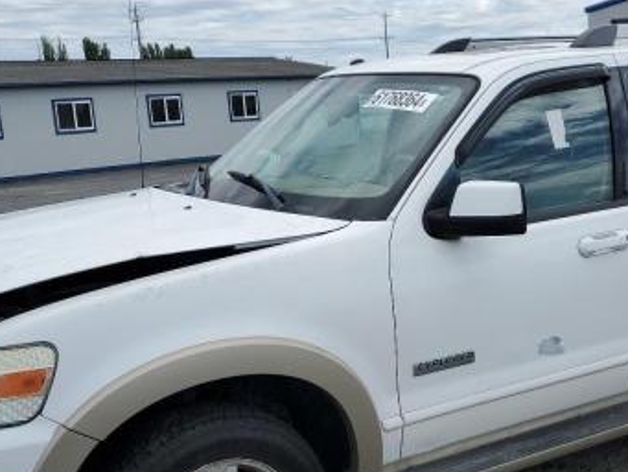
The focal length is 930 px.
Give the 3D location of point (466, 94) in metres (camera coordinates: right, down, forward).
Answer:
(0.59, -0.54, 3.59)

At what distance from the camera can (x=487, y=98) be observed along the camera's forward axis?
3.56 meters

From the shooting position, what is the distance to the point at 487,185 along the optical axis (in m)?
3.17

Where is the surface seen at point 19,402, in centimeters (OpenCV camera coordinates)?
(-85, 48, 273)

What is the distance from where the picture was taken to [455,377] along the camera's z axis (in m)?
3.42

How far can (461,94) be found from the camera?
11.8ft

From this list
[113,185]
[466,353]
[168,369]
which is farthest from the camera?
[113,185]

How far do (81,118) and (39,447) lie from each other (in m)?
28.5

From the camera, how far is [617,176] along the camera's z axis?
12.6 feet

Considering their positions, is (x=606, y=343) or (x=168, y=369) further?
(x=606, y=343)

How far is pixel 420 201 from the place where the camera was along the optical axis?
11.0 feet

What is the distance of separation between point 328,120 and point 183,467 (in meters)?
1.73

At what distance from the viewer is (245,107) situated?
112ft

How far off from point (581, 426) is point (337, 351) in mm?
1276

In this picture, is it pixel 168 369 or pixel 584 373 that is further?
pixel 584 373

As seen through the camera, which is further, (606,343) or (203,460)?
(606,343)

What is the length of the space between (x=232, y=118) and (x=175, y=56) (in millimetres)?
23897

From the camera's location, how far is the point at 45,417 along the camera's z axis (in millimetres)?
2739

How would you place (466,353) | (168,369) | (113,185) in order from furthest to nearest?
1. (113,185)
2. (466,353)
3. (168,369)

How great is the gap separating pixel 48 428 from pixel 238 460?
2.03 ft

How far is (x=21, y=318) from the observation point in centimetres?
278

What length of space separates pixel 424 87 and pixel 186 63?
32432mm

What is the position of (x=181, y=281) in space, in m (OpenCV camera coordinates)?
(-0.41, 0.14, 2.94)
